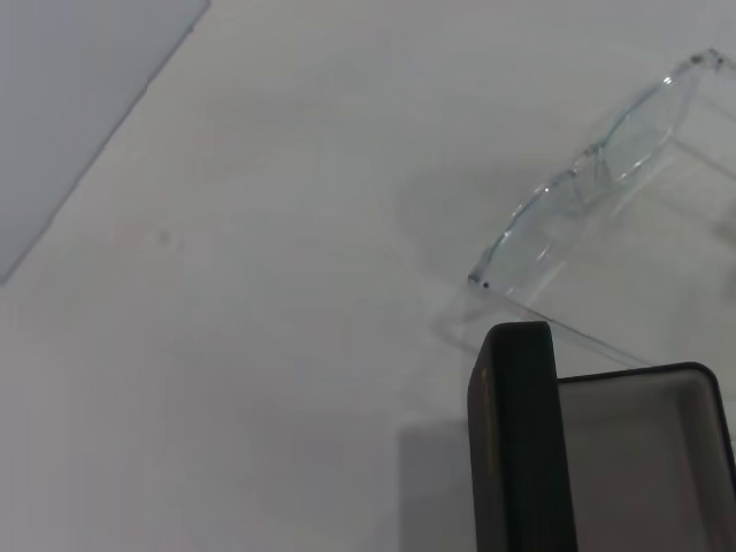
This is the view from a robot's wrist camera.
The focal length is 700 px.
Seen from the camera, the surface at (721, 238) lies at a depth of 30.2 centimetres.
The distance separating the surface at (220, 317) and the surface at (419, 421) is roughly 10.8 centimetres.
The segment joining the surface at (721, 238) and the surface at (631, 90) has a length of 8.9 centimetres.
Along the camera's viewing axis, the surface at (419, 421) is 29.3 centimetres out.
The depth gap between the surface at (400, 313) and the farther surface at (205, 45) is 9.7 centimetres.
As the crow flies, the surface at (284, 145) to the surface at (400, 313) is 11.8 centimetres.
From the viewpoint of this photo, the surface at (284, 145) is 37.1 centimetres away.
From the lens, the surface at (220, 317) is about 33.4 centimetres away.
